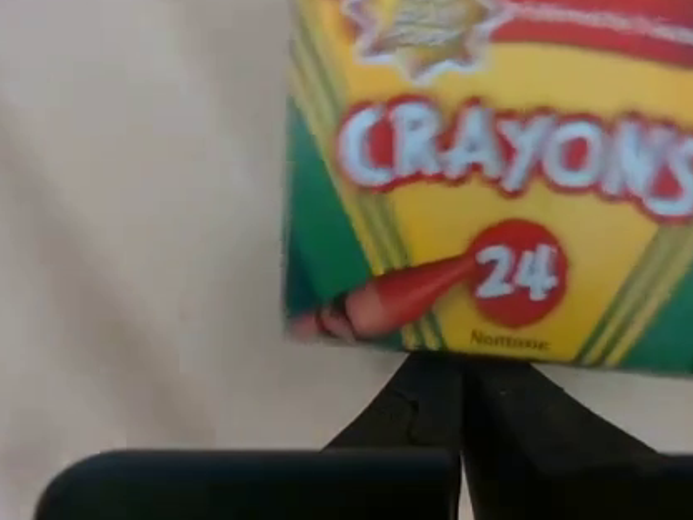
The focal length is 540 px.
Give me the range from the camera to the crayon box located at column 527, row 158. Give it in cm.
Maybe 6.9 cm.
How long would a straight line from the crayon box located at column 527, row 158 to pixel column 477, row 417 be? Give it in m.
About 0.038 m.
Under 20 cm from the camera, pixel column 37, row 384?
Yes
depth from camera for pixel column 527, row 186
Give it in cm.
It's about 6.9 cm away.
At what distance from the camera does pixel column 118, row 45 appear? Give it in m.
0.096 m or so.
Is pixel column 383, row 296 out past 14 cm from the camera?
No
